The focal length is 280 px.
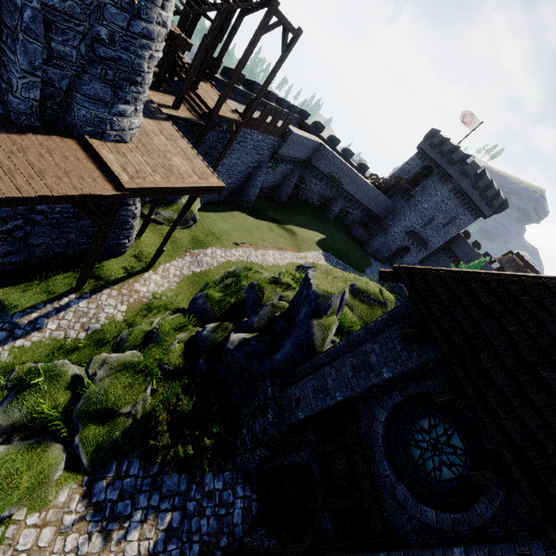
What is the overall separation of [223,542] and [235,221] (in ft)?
75.3

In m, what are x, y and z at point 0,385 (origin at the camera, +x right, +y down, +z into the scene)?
(-8.73, 3.37, 8.74)

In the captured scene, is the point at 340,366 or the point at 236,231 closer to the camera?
the point at 340,366

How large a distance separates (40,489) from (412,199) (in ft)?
149

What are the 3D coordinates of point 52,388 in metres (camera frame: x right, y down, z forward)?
(-6.45, 3.17, 7.96)

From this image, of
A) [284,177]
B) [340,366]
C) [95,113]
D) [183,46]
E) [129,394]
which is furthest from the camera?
[284,177]

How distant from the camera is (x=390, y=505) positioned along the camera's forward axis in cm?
571

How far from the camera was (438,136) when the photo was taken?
39.4 metres

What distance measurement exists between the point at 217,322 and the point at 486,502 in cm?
841

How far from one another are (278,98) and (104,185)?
26831 mm

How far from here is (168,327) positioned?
1030cm

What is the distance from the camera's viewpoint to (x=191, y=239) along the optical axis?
19359 millimetres

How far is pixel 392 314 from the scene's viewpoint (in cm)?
703

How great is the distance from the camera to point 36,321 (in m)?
10.3

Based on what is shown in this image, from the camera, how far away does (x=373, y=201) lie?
40656mm

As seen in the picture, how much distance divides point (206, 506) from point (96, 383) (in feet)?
15.3

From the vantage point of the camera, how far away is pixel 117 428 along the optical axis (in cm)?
772

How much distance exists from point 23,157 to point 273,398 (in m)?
9.77

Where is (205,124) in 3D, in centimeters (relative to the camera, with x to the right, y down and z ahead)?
(-424, -896, 1625)

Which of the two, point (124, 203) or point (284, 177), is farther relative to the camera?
point (284, 177)

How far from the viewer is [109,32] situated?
25.0ft

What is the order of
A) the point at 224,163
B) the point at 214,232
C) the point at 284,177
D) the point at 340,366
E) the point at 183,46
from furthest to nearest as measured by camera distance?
the point at 284,177 → the point at 224,163 → the point at 214,232 → the point at 183,46 → the point at 340,366

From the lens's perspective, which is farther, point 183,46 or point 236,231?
point 236,231
